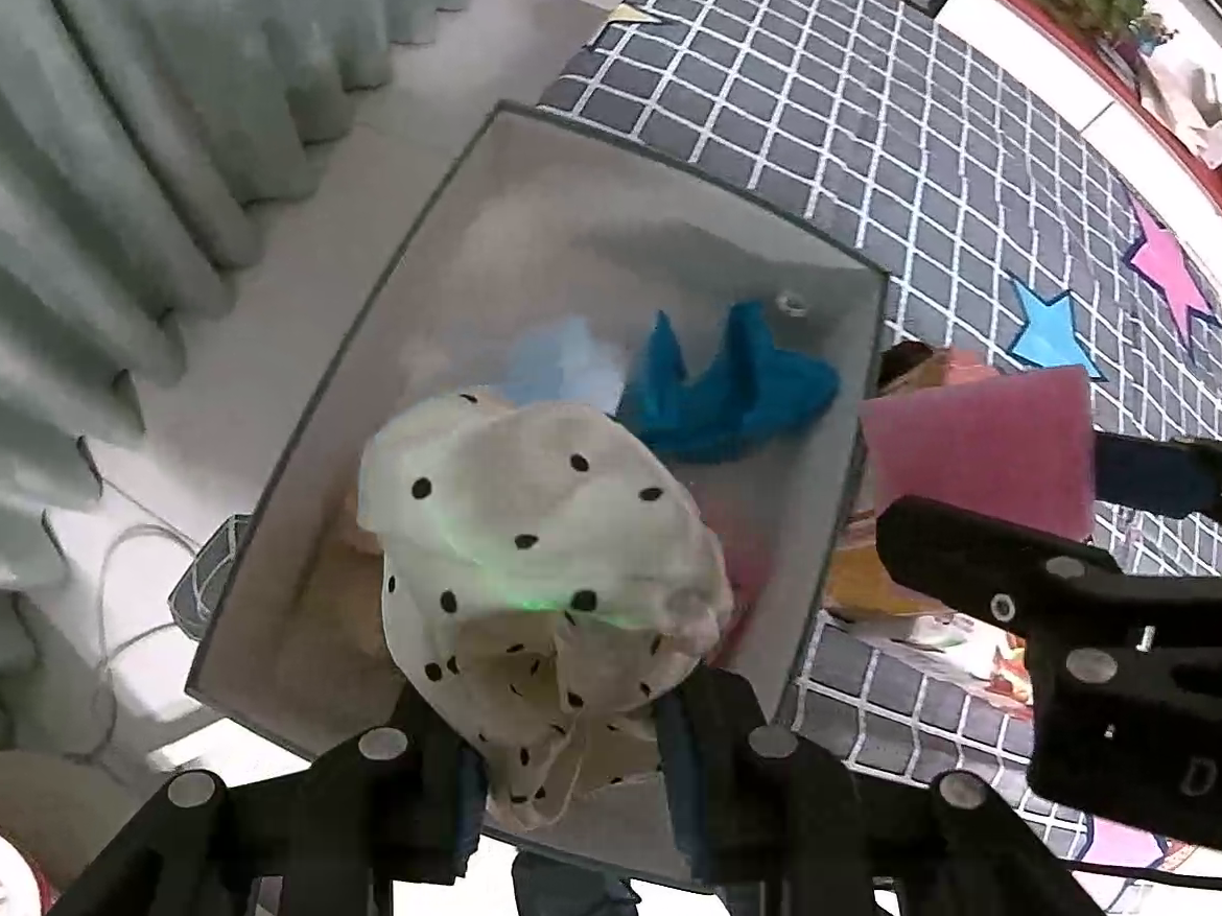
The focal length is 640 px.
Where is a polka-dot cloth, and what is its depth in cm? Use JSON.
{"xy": [547, 541], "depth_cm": 8.6}
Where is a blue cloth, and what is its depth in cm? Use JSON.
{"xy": [725, 385], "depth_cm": 32.0}
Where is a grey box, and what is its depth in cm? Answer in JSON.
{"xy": [341, 417], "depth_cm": 25.0}
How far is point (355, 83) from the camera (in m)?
0.983
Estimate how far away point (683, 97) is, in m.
0.408
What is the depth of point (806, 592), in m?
0.239
